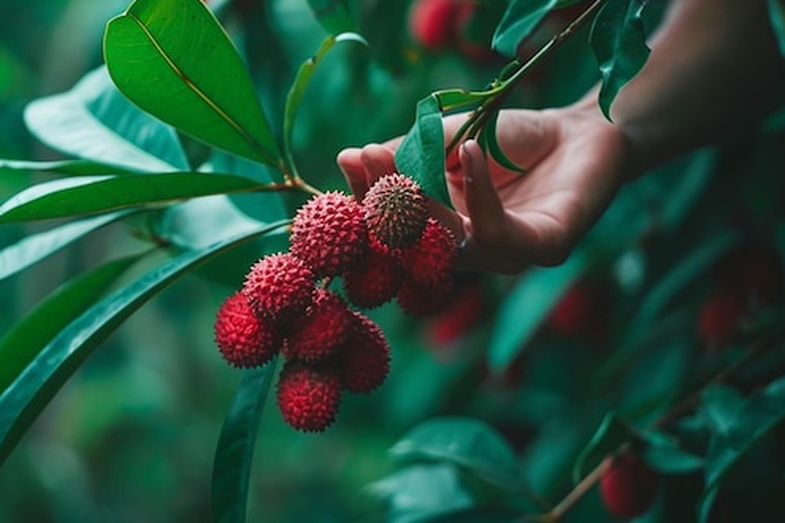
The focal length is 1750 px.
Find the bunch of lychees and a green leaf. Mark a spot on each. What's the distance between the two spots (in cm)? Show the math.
Bunch of lychees: at (338, 297), depth ≈ 74.4 cm
Green leaf: at (113, 194), depth ≈ 77.6 cm
Gap across the image ≈ 10.9 cm
Depth gap = 77.6 − 74.4 = 3.2 cm
Total distance = √(gap across the image² + depth gap²) = √(10.9² + 3.2²) = 11.4 cm
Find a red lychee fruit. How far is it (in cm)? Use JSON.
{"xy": [329, 233], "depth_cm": 71.2}
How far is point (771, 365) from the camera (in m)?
1.02
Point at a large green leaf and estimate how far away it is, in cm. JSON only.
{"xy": [80, 347], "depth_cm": 77.2}
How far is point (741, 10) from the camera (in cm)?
96.8
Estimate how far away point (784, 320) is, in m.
1.02
